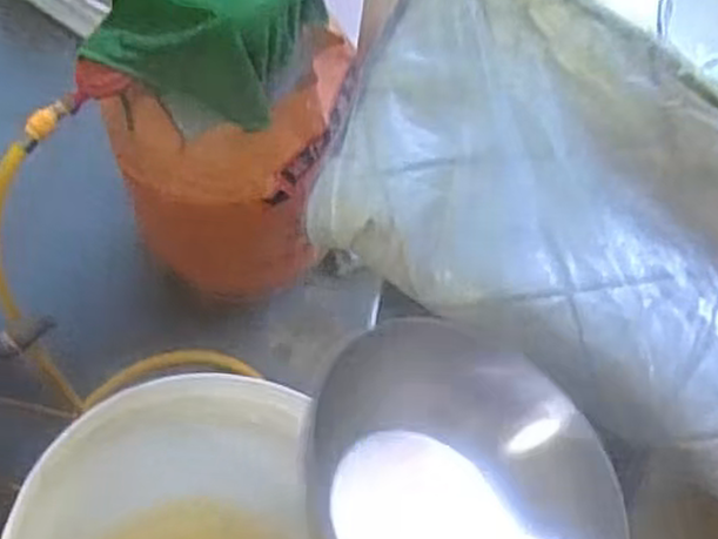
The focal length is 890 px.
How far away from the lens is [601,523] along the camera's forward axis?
1.701 ft

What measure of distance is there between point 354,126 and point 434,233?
0.104m

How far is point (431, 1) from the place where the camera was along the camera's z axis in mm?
663

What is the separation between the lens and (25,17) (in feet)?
5.314

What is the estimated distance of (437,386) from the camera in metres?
0.523

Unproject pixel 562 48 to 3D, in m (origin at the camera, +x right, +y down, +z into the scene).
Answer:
(0.147, -0.160, 0.672)

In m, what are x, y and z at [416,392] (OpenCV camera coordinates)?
(0.033, 0.072, 0.520)

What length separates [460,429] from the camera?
0.526m

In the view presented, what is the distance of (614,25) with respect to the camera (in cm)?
65.2

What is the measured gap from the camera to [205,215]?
1.267m

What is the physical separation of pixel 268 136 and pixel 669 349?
1.764 feet

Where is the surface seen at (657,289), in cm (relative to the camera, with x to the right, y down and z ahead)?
(20.6, 1.5, 63.5)

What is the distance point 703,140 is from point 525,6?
159 mm

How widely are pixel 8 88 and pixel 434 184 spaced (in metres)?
1.172

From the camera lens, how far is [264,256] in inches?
50.83

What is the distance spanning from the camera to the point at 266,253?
4.224 ft

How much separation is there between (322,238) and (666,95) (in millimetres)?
266

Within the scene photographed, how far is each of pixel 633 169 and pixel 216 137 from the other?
1.641 ft
